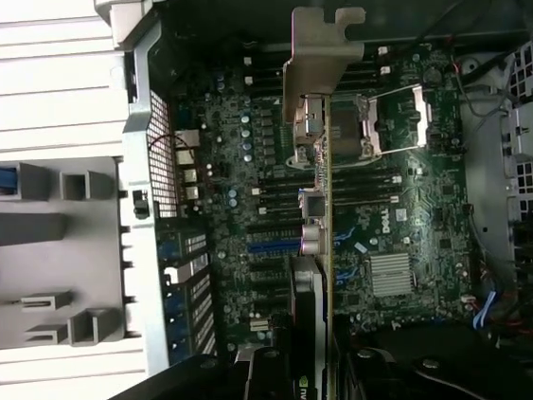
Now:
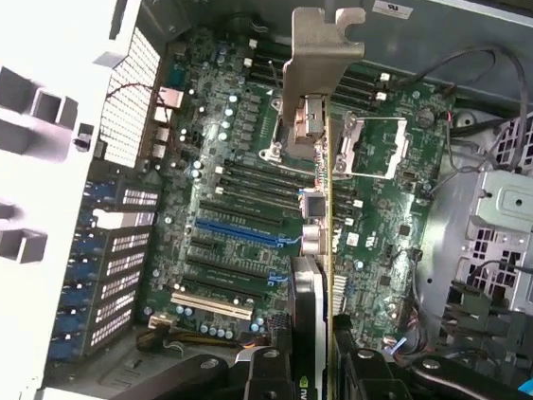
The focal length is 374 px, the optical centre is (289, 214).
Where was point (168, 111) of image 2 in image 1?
[192, 151]
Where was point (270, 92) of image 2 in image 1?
[277, 101]
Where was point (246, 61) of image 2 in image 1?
[247, 79]
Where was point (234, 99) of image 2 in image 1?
[246, 119]
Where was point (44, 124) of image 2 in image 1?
[75, 204]
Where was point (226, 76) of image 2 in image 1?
[231, 100]
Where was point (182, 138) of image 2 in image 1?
[209, 173]
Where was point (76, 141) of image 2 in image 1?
[135, 210]
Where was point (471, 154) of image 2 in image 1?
[486, 97]
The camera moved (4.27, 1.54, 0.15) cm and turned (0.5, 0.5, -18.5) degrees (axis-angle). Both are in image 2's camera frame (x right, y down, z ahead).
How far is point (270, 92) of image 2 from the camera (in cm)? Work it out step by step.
Same point in image 1: (277, 101)
Lens distortion: small
With the camera's turn undone = (277, 101) rotated by (-0.5, -0.5, 18.5) degrees = (310, 106)
Disparity in x = 310 - 270 = 40 px
Pixels from centre = 310 - 289 = 21 px
Depth = (focal length · move right - pixels from centre · move ahead) / disparity = (374 · 4.27 - 21 · 0.15) / 40 = (1596.98 - 3.15) / 40 = 1593.83 / 40 = 39.8 cm
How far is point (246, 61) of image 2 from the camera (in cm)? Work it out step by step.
Same point in image 1: (247, 79)
Lens distortion: small
With the camera's turn undone = (247, 79) rotated by (-0.5, -0.5, 18.5) degrees = (288, 76)
Disparity in x = 288 - 246 = 42 px
Pixels from centre = 288 - 289 = -1 px
Depth = (focal length · move right - pixels from centre · move ahead) / disparity = (374 · 4.27 - (-1) · 0.15) / 42 = (1596.98 - (-0.15)) / 42 = 1597.13 / 42 = 38.0 cm
